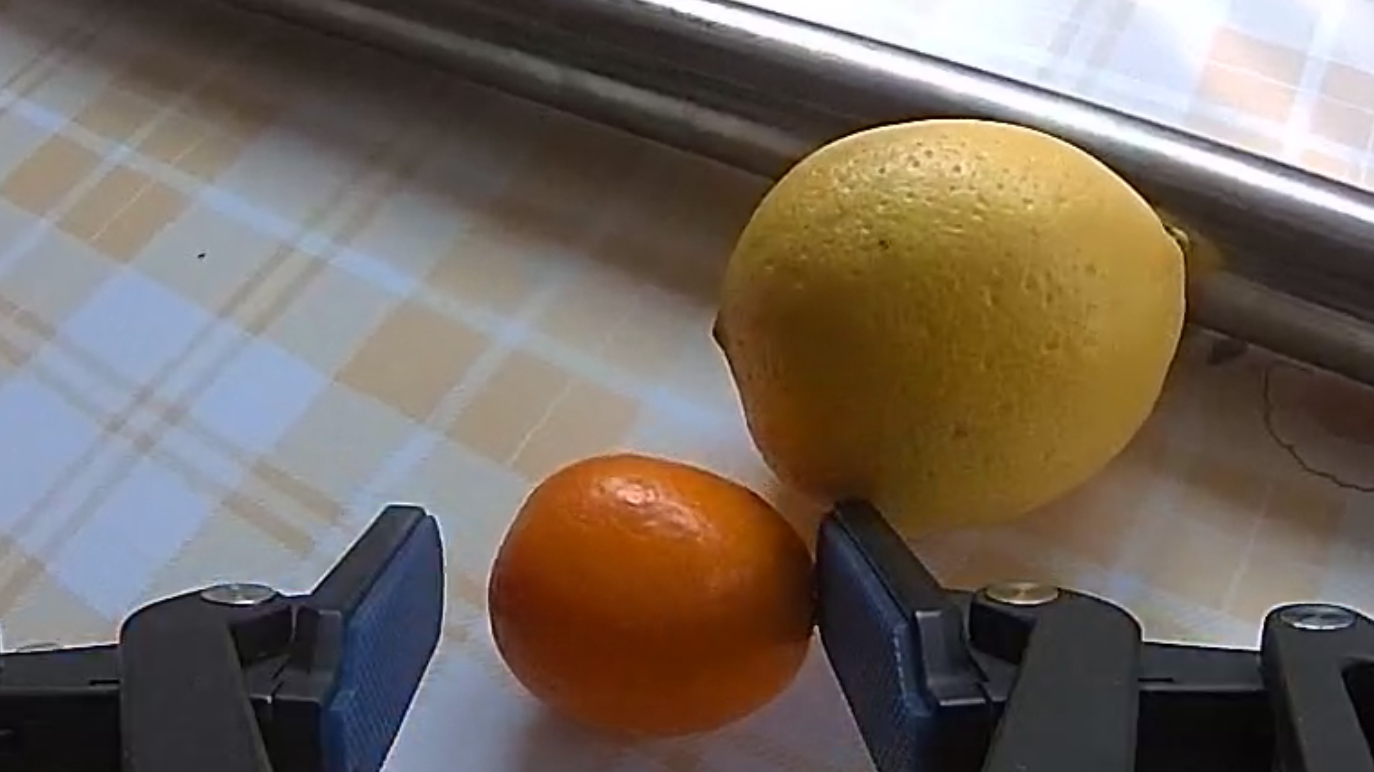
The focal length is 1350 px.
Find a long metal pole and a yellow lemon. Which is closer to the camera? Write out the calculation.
Long metal pole: pixel (1367, 288), depth ≈ 17.8 cm
Yellow lemon: pixel (944, 311), depth ≈ 15.6 cm
Depths: 15.6 < 17.8
Closer to the camera: yellow lemon
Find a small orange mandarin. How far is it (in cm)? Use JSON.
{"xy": [644, 590], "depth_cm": 13.8}
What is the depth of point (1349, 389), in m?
0.191
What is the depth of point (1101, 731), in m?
0.078
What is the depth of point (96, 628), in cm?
19.2
